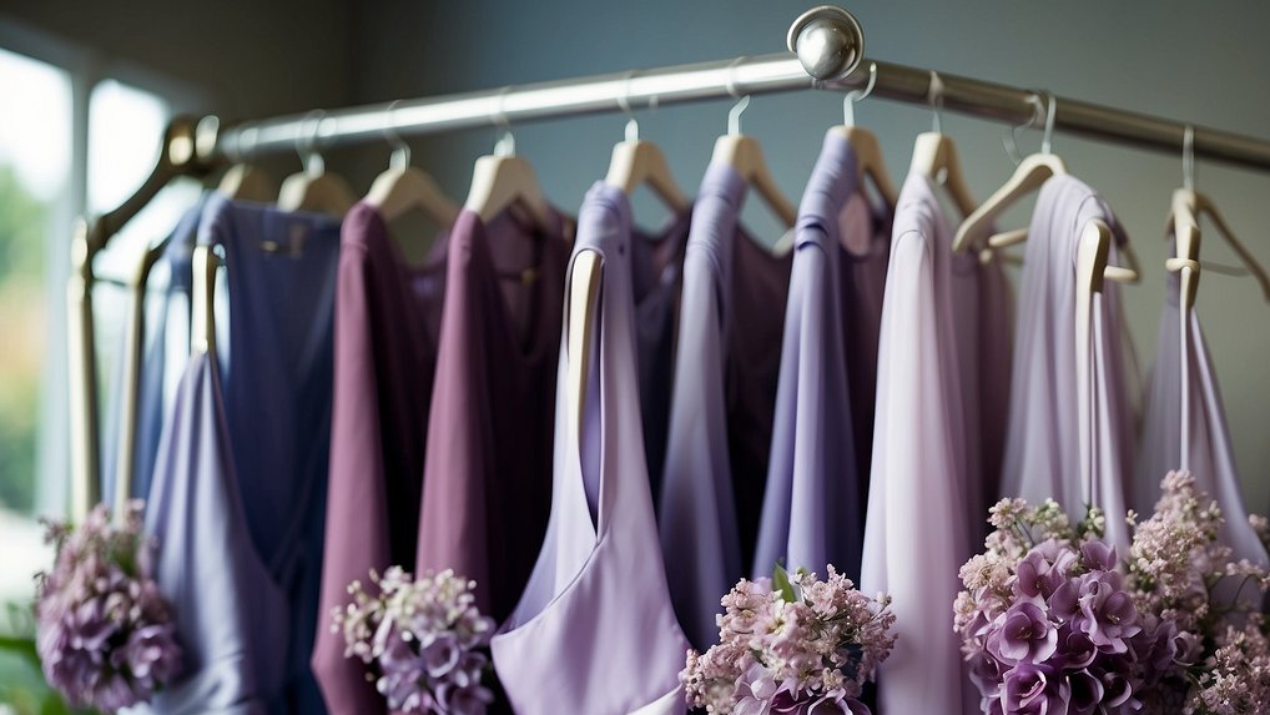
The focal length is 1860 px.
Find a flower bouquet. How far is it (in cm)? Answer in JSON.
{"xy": [795, 665], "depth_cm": 148.0}
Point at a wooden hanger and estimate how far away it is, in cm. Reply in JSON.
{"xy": [1013, 191], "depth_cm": 178.6}
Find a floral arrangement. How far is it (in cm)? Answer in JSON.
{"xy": [1215, 627], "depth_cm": 158.6}
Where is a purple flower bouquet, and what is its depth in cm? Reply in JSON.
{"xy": [1051, 632], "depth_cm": 148.7}
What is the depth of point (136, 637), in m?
1.707
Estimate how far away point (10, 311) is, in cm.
236.8
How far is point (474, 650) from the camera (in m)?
1.691
